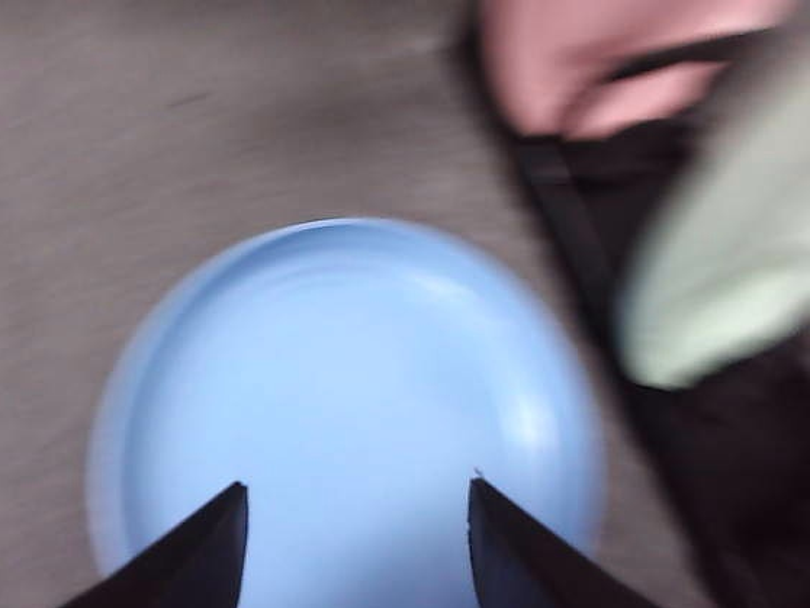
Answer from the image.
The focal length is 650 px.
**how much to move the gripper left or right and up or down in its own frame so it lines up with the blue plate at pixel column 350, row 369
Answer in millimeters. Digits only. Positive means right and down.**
[-3, 42]

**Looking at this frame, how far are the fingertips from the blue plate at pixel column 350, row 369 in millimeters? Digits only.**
166

